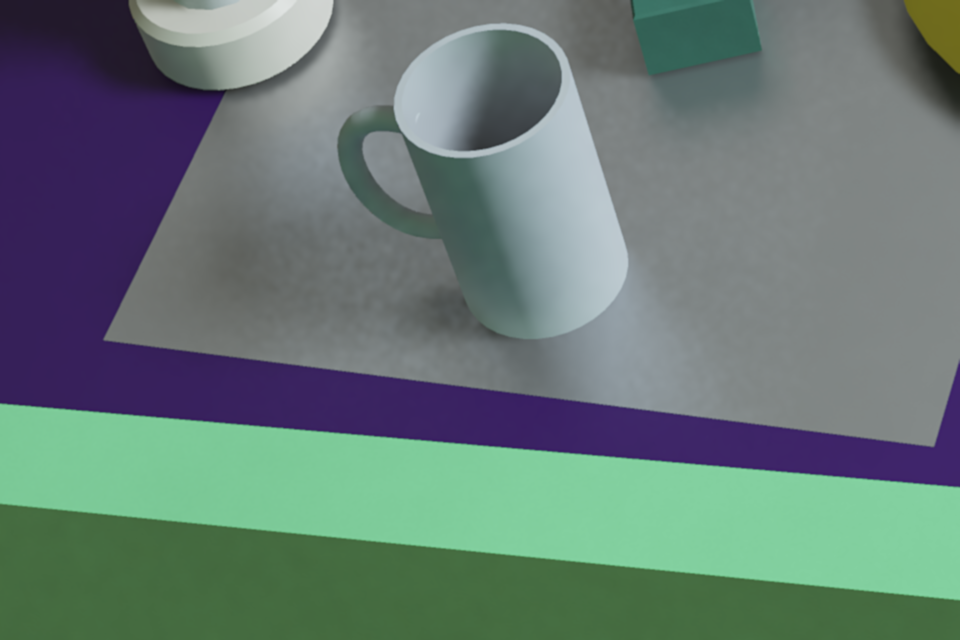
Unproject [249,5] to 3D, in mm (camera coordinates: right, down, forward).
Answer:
(-98, -134, 1276)

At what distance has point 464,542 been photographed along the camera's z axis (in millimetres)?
471

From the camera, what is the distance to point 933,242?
115.0 cm

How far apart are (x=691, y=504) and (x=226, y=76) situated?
844 millimetres

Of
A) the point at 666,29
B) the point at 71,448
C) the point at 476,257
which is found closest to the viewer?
the point at 71,448

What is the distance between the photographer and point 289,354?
119.3 cm

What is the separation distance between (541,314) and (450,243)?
0.151ft

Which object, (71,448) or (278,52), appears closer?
(71,448)

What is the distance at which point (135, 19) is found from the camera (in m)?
1.293

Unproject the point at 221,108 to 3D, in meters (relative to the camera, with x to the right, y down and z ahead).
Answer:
(-0.112, -0.091, 1.291)

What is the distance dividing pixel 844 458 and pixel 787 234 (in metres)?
0.113

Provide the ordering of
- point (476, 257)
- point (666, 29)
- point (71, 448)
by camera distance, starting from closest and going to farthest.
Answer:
point (71, 448), point (476, 257), point (666, 29)

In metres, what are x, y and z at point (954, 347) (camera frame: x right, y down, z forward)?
(0.177, 0.010, 1.116)

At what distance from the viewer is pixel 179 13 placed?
1.283 metres

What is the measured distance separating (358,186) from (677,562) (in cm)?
71.9

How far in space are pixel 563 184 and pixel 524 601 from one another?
0.643 meters

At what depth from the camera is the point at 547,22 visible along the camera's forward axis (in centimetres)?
127.7

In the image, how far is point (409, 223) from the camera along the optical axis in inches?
46.48

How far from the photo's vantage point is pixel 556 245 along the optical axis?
3.707 feet

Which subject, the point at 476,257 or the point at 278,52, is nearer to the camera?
the point at 476,257

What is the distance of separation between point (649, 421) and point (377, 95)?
22.5 centimetres

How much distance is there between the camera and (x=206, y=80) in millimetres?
1290
